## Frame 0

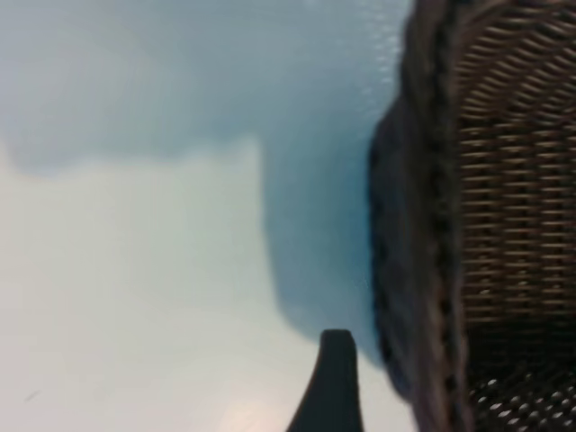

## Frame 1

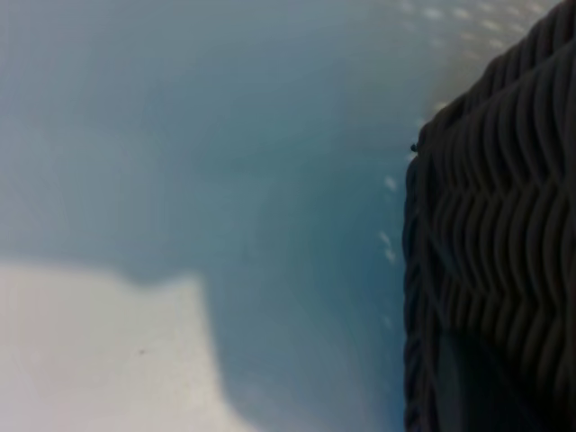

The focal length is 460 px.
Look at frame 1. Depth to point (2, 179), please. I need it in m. 0.123
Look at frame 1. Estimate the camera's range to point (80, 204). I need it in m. 0.130
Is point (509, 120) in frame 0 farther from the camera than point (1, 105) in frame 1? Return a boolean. true
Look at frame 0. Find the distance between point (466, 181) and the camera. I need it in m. 0.252
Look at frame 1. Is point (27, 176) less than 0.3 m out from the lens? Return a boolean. true
